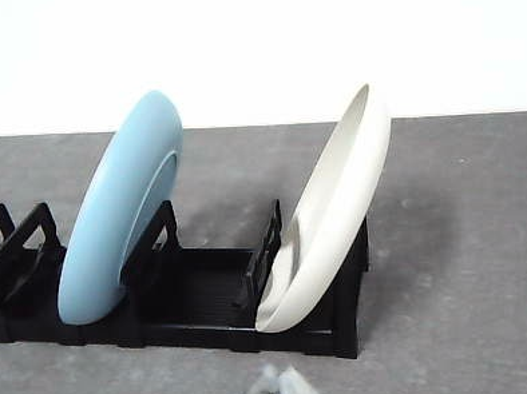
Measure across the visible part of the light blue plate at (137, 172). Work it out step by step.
Actual span: about 18.4 cm
Opposite edges: (69, 324), (169, 101)
Span in pixels = sqrt((169 - 69)^2 + (324 - 101)^2) = 244 px
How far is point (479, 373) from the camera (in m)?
0.435
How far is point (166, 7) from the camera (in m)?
0.750
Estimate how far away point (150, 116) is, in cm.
42.3
